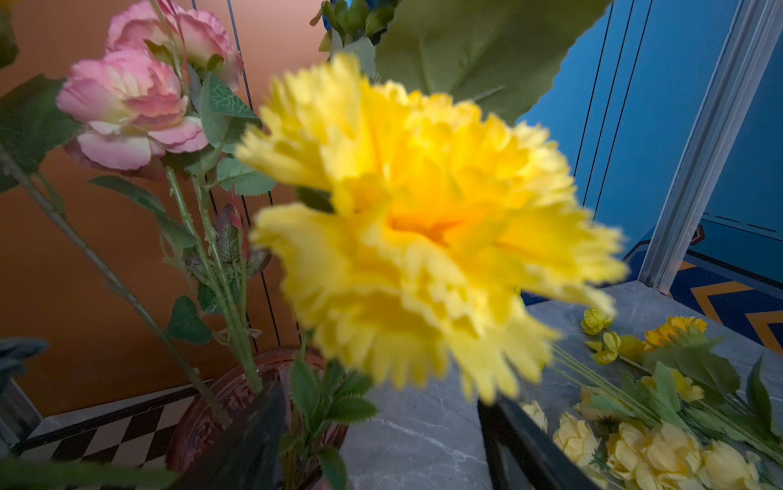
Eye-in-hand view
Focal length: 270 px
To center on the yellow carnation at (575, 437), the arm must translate right.
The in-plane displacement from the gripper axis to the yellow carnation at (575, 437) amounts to 21 cm right and 23 cm down.
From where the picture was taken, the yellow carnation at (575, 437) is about 30 cm away.
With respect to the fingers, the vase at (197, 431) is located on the left.
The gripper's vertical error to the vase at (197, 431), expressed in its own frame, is 7 cm down.
